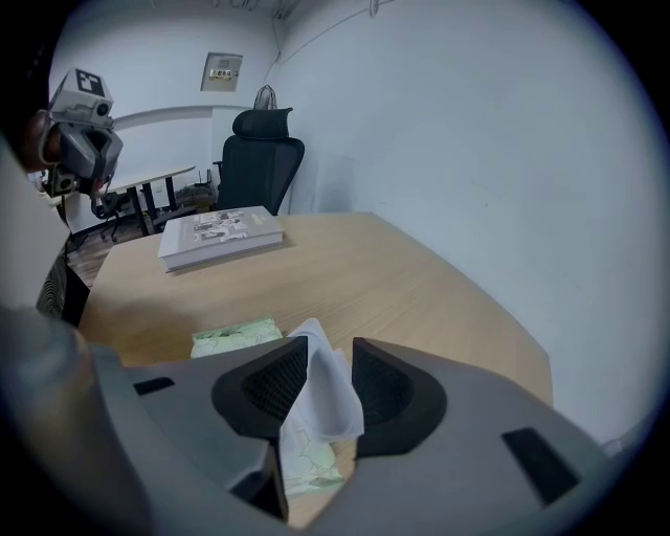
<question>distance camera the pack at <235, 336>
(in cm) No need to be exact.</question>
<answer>14 cm from the camera.</answer>
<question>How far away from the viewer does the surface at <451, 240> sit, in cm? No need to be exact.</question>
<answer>The surface at <451, 240> sits about 52 cm away.</answer>
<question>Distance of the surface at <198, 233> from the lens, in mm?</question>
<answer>The depth is 278 mm.</answer>
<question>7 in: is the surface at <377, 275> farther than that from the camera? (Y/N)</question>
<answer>Y</answer>
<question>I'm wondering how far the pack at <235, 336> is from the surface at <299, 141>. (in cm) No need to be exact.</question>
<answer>About 75 cm apart.</answer>
